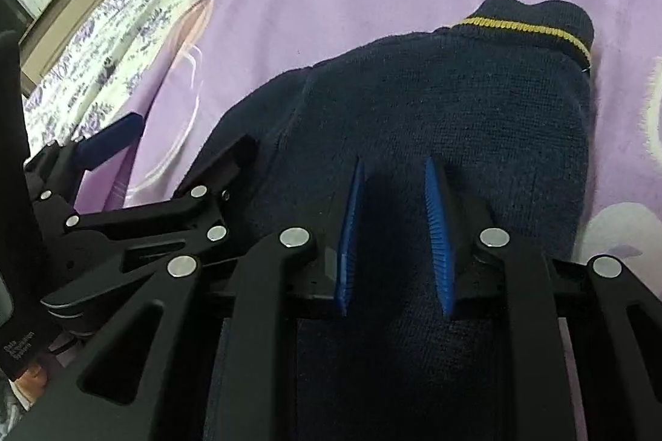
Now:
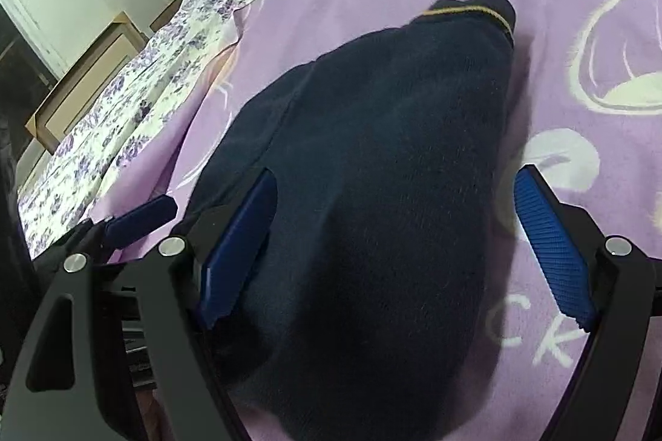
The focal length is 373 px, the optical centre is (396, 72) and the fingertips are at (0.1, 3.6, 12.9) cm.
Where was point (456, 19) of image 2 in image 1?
[524, 45]
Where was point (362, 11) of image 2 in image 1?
out of view
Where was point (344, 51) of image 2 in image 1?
[359, 58]
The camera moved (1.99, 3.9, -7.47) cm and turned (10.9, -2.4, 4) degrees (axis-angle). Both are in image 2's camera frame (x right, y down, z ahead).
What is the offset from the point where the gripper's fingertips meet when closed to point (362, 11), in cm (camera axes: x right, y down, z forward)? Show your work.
Match in image 1: out of view, so can't triangulate
Depth ≈ 34.7 cm
Right of the camera ≈ -3.3 cm
Down from the camera ≈ -5.8 cm
Offset = (right, down, depth) - fingertips = (-3.3, -5.8, 34.7) - (0.1, 3.6, 12.9) = (-3.4, -9.4, 21.8) cm
Is that point where the fingertips would close? no
